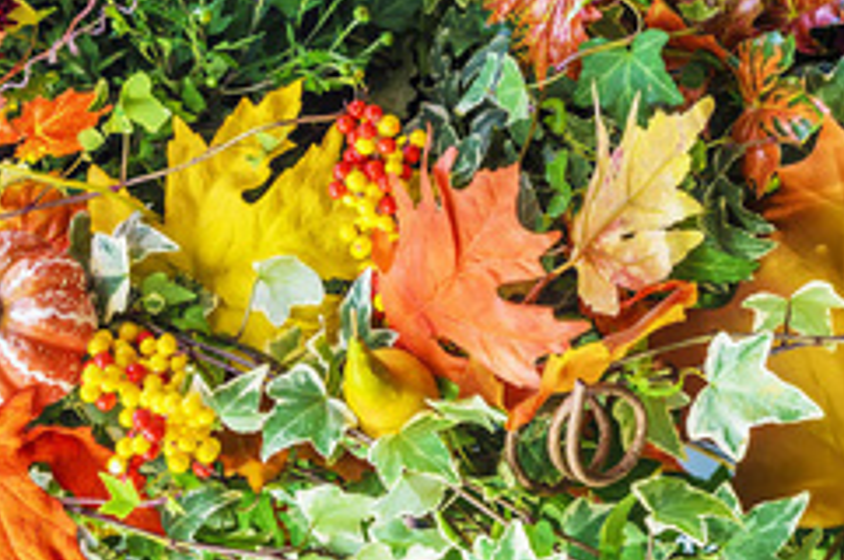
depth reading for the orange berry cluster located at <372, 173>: 57.5 centimetres.
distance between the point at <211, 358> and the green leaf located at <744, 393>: 20.5 centimetres.
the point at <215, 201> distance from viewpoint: 60.1 centimetres.
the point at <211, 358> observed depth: 58.3 centimetres.
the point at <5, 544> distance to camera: 55.9 centimetres.
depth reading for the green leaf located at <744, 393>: 52.4 centimetres.
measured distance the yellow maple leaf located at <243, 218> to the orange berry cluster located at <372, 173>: 6.0 centimetres.
